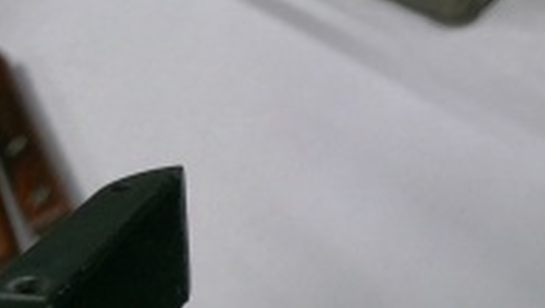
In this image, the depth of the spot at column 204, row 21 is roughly 25 centimetres.
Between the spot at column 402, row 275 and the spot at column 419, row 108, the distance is 6 centimetres.
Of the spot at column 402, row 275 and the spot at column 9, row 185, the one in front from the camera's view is the spot at column 402, row 275.
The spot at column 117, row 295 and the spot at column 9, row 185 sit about 14 centimetres from each other.
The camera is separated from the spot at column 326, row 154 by 19 centimetres.
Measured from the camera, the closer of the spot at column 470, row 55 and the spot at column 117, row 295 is the spot at column 117, row 295.
